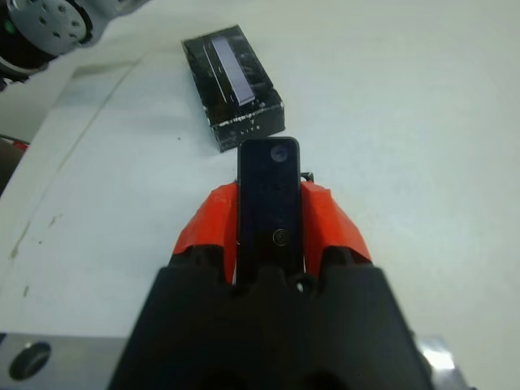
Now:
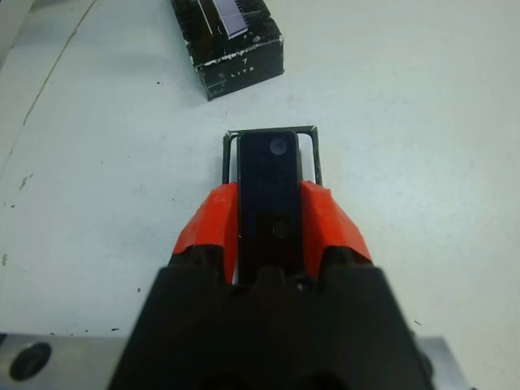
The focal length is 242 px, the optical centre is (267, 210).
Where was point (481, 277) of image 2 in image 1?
[475, 309]
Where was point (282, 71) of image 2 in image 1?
[283, 129]
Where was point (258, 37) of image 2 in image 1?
[263, 103]
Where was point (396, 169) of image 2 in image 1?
[386, 209]
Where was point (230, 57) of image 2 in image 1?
[240, 119]
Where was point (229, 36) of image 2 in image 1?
[240, 103]
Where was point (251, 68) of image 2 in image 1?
[257, 127]
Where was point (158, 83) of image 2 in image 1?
[177, 139]
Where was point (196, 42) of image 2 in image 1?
[212, 108]
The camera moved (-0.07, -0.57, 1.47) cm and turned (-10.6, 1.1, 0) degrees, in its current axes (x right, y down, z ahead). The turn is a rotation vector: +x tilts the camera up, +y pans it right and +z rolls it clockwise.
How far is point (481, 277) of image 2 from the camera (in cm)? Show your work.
Same point in image 1: (475, 309)
Lens distortion: small
With the camera's turn undone = (475, 309) rotated by (10.6, -1.1, 0) degrees = (456, 259)
Disparity in x = 456 - 481 = -25 px
Pixels from centre = 456 - 267 = 189 px
Depth = (focal length * move right - pixels from centre * move ahead) / disparity = (242 * (-0.07) - 189 * 1.47) / (-25) = (-16.94 - 277.83) / (-25) = -294.77 / (-25) = 11.8 cm
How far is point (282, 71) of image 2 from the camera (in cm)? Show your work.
Same point in image 1: (283, 129)
Lens distortion: small
With the camera's turn undone = (283, 129) rotated by (10.6, -1.1, 0) degrees = (279, 75)
Disparity in y = 75 - 71 = 4 px, too small to triangulate
Estimated depth ≈ 15.7 cm
